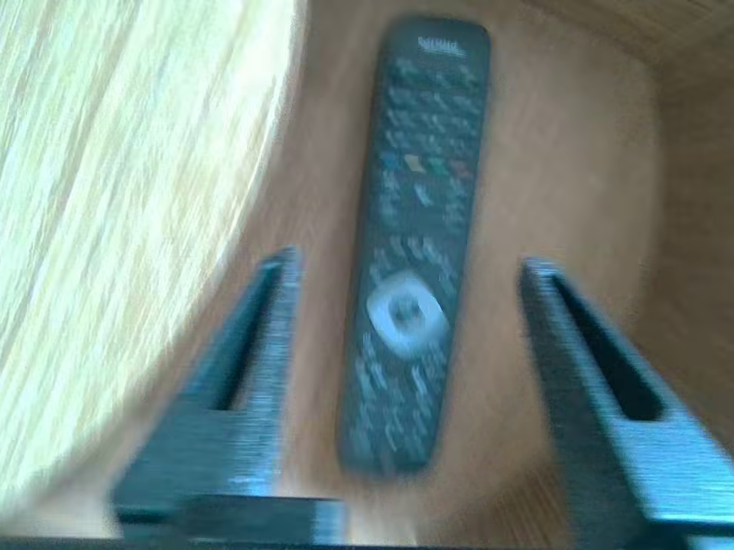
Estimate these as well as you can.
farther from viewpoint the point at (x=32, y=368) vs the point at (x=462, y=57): the point at (x=462, y=57)
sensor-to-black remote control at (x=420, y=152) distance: 20.3 centimeters
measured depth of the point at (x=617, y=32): 20.8 centimeters
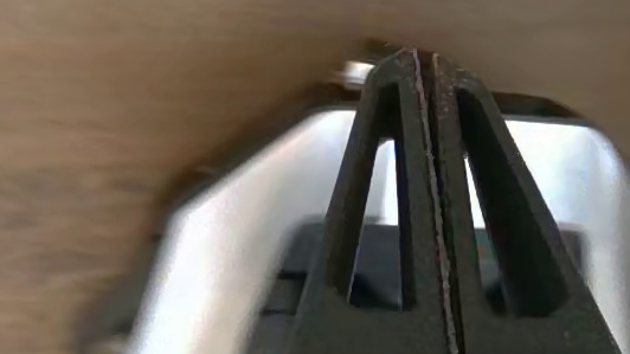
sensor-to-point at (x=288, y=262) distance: 68.8 centimeters
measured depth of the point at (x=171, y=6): 85.0 centimeters
